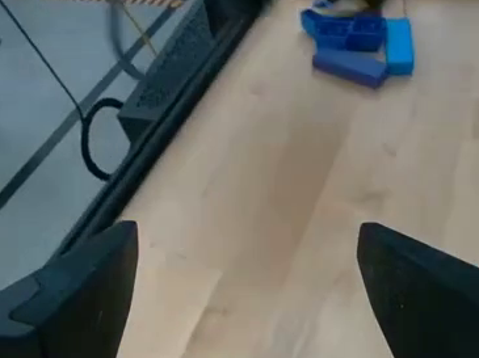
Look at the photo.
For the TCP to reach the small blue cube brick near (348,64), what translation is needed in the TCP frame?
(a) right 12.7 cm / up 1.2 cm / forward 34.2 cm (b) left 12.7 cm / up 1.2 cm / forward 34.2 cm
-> (a) right 12.7 cm / up 1.2 cm / forward 34.2 cm
